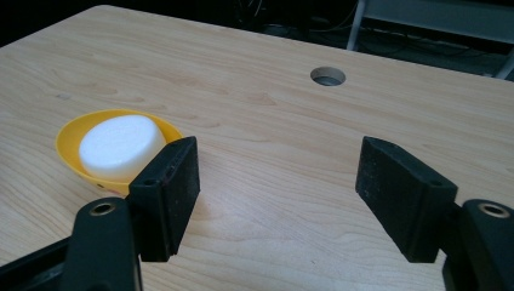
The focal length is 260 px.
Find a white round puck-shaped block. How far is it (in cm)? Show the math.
Location: (121, 143)
Opposite edges: (91, 175), (148, 117)
Span in pixels = sqrt((148 - 91)**2 + (175 - 117)**2) = 81 px
Actual span ~ 6.4 cm
Depth = focal length * actual span / span in pixels = 260 * 6.4 / 81 = 20.5 cm
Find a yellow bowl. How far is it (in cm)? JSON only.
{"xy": [74, 130], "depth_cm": 23.8}
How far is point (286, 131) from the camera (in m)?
0.302
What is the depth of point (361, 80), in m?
0.367
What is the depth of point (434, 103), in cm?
33.1
